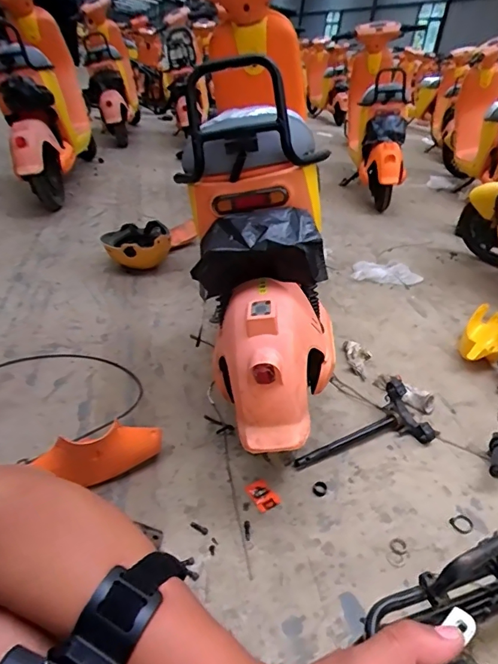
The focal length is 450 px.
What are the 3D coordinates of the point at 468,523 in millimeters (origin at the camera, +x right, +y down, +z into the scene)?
(468, 408, 970)

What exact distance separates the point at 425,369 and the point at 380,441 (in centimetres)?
40.2

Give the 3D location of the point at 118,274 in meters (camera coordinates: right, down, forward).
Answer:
(-0.486, -0.212, 1.688)

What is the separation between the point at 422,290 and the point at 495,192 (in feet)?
1.767

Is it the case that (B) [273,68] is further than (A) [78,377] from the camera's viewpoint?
No

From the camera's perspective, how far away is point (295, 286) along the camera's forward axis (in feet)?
3.050

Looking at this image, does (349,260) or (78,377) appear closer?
(78,377)

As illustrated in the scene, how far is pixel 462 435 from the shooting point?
1184 millimetres

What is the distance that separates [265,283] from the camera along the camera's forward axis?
3.024 ft

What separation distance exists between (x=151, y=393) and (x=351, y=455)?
0.519m

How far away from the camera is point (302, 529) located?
0.917 m

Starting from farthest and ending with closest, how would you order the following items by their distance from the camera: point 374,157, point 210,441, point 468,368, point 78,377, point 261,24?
point 374,157 → point 468,368 → point 261,24 → point 78,377 → point 210,441

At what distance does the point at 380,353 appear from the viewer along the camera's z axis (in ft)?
4.844

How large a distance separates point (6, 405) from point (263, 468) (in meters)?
0.624

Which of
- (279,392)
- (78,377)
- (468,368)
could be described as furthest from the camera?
(468,368)

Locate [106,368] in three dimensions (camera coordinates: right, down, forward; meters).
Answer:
(-0.390, 0.101, 1.243)

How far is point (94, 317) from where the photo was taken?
1.403 metres

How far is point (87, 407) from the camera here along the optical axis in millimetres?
1109

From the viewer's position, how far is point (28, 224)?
1868 millimetres

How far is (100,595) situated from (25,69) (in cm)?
188.7

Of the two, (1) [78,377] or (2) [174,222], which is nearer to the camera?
(1) [78,377]

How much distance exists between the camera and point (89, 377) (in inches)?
47.80

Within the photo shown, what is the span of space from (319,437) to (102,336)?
2.247 ft
